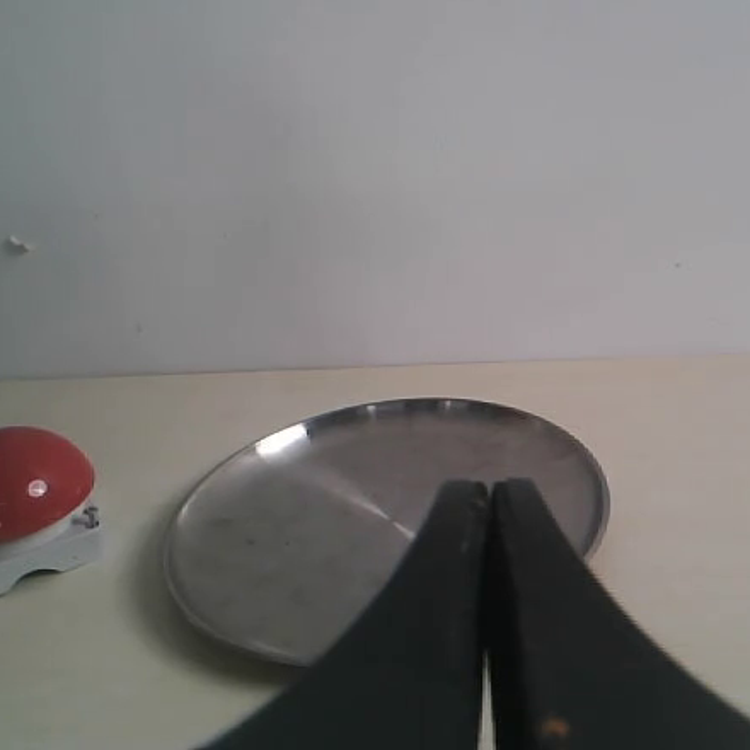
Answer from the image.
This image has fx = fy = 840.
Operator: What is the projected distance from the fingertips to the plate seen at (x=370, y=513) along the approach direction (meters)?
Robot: Approximately 0.328 meters.
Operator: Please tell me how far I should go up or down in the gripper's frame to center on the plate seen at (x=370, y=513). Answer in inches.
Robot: The gripper's vertical error to the plate seen at (x=370, y=513), expressed in its own frame, is 8.6 inches down.
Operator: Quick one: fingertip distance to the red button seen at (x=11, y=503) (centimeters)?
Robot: That's about 41.8 centimeters.
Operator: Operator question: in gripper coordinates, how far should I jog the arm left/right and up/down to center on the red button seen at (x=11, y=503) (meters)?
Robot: The gripper should go 0.247 meters to the left and 0.180 meters down.
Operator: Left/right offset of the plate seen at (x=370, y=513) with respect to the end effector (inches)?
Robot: It comes to 2.5 inches to the left.
